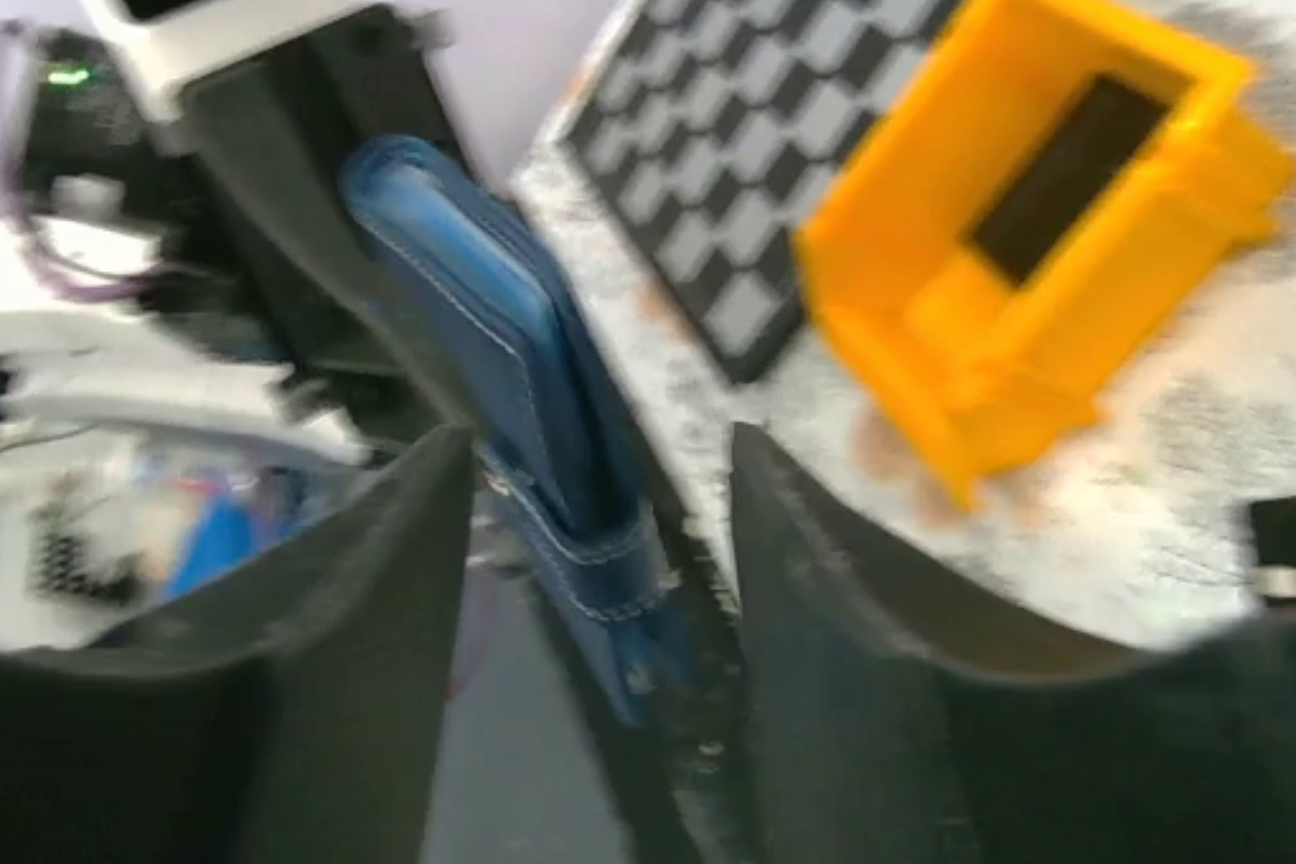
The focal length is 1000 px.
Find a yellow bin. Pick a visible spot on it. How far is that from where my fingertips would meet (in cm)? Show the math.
Where the fingertips would meet: at (598, 445), depth ≈ 14.9 cm
Yellow bin: at (1068, 163), depth ≈ 41.9 cm
Forward = object depth - fingertip depth = 41.9 - 14.9 = 27.0 cm
Right of the fingertips ≈ 19.6 cm
Down from the fingertips ≈ -8.2 cm
Distance = √(forward² + right² + down²) = √(27.0² + 19.6² + (-8.2)²) = 34.4 cm
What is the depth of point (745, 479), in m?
0.127
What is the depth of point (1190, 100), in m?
0.309
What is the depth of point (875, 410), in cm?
47.4
